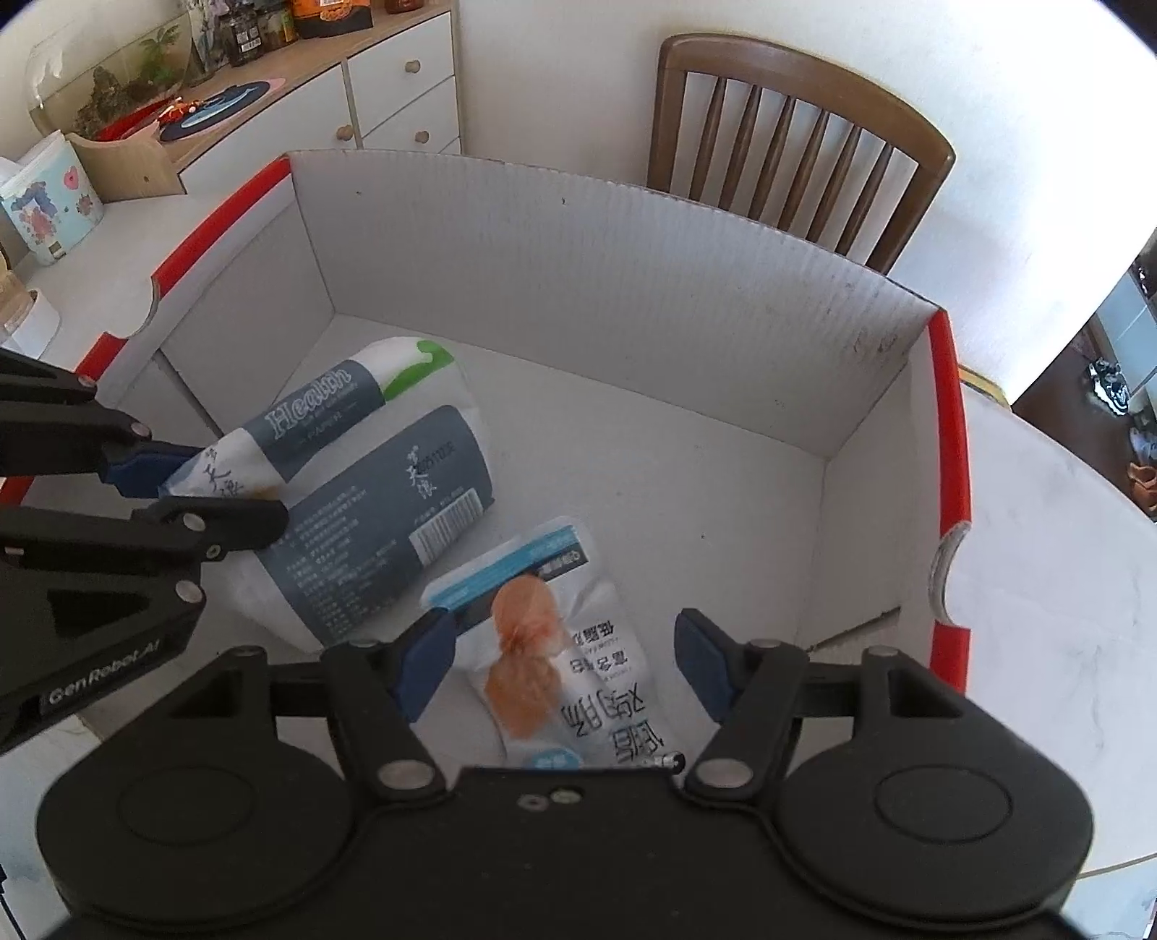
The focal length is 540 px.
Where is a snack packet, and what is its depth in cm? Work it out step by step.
Pixel: (548, 648)
Opposite edges: (485, 702), (633, 630)
Apparent size = √((633 - 485)² + (702 - 630)²) = 165 px
Real size ≈ 6.1 cm
Distance from the camera = focal length × real size / apparent size = 540 × 6.1 / 165 = 20.0 cm
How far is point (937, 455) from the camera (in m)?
0.132
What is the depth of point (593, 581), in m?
0.203
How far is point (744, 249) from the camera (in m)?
0.166
